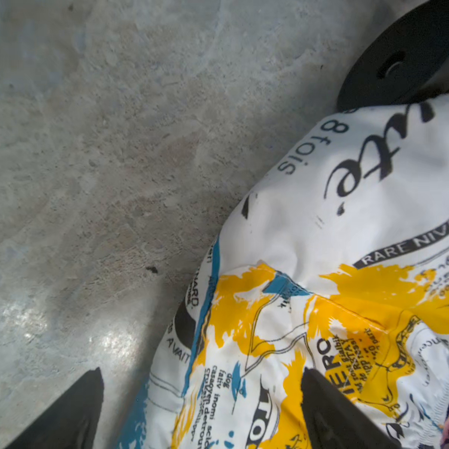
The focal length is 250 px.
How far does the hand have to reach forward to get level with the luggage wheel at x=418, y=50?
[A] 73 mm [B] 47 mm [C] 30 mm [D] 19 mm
A
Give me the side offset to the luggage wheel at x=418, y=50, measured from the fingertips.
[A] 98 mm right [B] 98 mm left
A
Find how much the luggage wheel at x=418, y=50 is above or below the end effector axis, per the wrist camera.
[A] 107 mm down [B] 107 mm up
B
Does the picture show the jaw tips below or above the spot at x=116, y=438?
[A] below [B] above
B
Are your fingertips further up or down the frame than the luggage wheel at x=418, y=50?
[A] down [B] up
A
